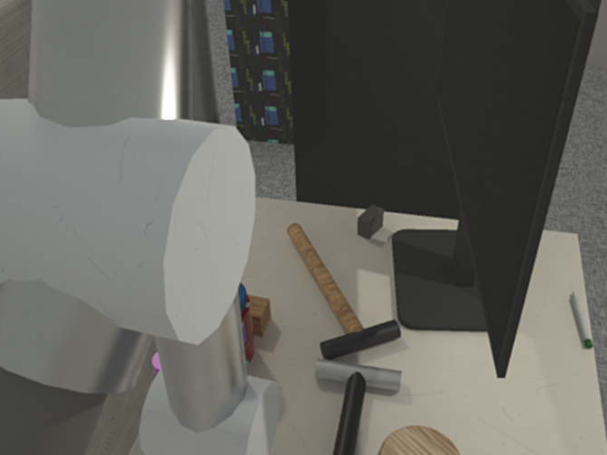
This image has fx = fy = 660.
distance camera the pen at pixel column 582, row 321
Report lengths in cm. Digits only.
92.7
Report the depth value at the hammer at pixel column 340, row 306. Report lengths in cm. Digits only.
94.2
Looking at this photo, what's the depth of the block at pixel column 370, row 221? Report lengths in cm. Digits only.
107.4
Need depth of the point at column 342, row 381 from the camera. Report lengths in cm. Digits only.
85.4
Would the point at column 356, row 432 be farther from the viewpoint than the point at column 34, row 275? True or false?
True
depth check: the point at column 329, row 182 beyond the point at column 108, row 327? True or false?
True
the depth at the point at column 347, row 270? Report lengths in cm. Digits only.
103.7
